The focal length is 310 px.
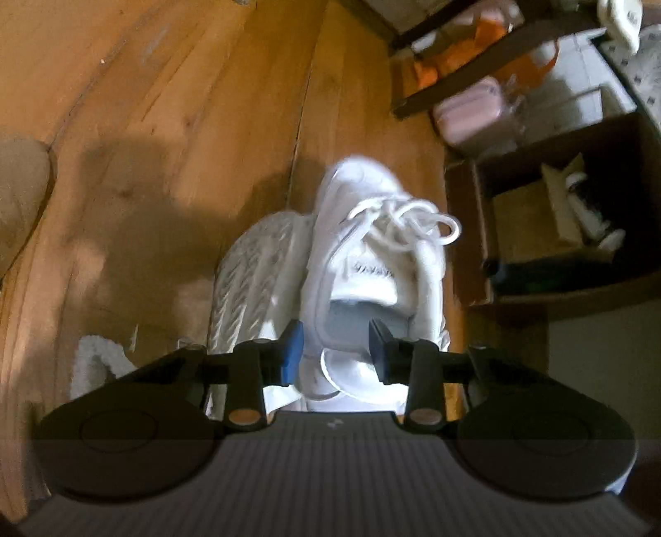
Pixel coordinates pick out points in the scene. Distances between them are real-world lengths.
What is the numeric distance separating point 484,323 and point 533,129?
0.579m

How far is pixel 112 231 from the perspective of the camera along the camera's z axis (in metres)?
0.208

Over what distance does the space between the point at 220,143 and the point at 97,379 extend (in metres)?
0.259

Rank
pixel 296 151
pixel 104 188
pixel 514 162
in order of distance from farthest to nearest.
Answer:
pixel 514 162 > pixel 296 151 > pixel 104 188

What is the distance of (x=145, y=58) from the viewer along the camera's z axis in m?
0.235

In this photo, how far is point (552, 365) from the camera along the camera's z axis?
805mm

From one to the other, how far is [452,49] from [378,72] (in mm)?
299

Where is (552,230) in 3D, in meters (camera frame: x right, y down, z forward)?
(0.484, -0.065, 0.563)

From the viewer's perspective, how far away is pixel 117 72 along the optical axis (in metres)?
0.211

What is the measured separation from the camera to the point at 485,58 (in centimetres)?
43.3

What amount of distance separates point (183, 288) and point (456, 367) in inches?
9.40

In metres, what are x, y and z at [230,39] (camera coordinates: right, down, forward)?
(-0.142, -0.298, 0.324)

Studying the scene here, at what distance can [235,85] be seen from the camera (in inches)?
12.73

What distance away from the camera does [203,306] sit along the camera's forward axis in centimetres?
26.4

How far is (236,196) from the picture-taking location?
0.308m

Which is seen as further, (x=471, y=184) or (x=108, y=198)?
(x=471, y=184)

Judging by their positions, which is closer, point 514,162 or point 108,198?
point 108,198
